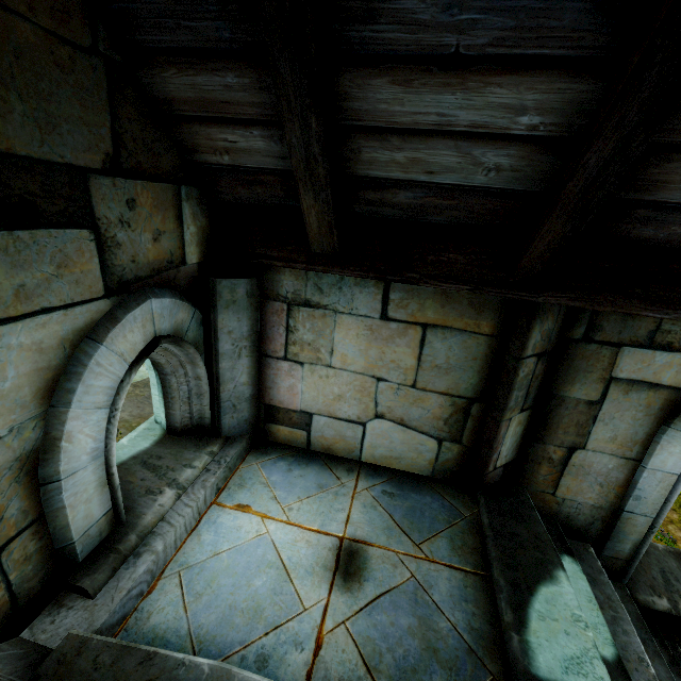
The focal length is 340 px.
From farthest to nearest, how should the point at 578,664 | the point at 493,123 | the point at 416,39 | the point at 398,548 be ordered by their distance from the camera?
the point at 398,548 → the point at 578,664 → the point at 493,123 → the point at 416,39

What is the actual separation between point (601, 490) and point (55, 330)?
365 cm

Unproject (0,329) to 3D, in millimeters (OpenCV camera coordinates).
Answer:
(-1191, -39, 1192)

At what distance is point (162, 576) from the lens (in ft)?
5.87

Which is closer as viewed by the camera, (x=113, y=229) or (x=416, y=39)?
(x=416, y=39)

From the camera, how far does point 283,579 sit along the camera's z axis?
1830 millimetres

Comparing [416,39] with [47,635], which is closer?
[416,39]

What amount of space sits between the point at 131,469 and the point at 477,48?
2786 millimetres

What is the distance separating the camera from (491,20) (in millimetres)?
1095

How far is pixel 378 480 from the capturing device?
2570 mm

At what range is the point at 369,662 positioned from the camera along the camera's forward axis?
5.01ft

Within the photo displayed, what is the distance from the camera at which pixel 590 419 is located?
8.20 feet

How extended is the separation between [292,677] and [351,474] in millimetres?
1260

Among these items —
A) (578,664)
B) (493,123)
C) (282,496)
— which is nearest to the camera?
(493,123)

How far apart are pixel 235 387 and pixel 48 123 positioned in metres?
1.73

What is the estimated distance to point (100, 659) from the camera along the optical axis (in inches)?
49.5

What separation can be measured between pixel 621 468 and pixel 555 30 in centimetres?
285

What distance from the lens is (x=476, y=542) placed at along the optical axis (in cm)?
215

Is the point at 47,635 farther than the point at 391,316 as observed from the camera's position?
No

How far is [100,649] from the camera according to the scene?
4.21 ft

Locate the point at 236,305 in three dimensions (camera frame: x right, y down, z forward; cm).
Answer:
(-70, -23, 229)

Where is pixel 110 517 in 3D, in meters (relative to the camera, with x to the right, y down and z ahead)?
(-1.20, 0.93, 1.78)

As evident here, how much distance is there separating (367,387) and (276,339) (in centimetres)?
77
